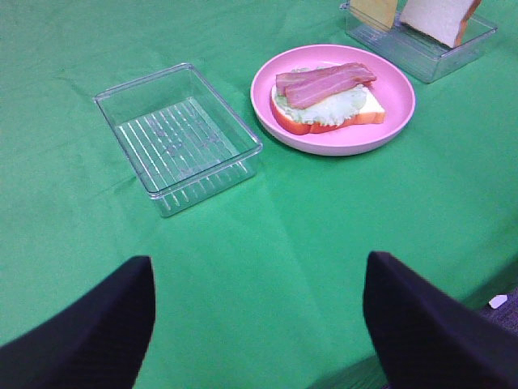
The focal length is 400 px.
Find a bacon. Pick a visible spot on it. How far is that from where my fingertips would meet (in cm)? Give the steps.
Where the fingertips would meet: at (257, 282), depth ~ 12.1 cm
Bacon: at (304, 88), depth ~ 52.1 cm
Forward = object depth - fingertip depth = 52.1 - 12.1 = 40.0 cm
Right of the fingertips ~ 6.2 cm
Down from the fingertips ~ -14.7 cm
Distance = sqrt(forward**2 + right**2 + down**2) = sqrt(40.0**2 + 6.2**2 + (-14.7)**2) = 43.1 cm
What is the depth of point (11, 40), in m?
0.68
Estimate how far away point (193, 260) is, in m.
0.40
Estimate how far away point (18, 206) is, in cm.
45.0
